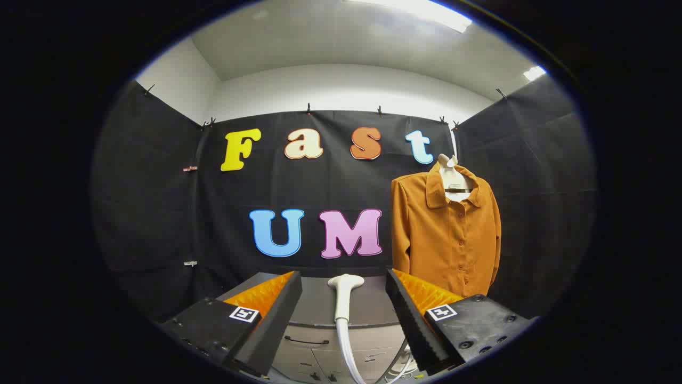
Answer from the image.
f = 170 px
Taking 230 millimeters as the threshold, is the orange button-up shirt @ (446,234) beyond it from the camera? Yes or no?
Yes.
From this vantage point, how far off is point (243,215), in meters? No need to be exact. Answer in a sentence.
Looking through the camera, point (243,215) is about 0.87 meters away.
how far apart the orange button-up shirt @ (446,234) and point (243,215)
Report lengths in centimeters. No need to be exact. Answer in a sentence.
The orange button-up shirt @ (446,234) and point (243,215) sit about 97 centimeters from each other.
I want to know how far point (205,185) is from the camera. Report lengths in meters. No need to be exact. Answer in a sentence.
Point (205,185) lies at roughly 0.86 meters from the camera.
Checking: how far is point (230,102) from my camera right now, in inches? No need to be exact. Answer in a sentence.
From where the picture was taken, point (230,102) is about 40 inches away.
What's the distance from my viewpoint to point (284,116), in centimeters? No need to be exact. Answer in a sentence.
From where the picture was taken, point (284,116) is about 100 centimeters away.
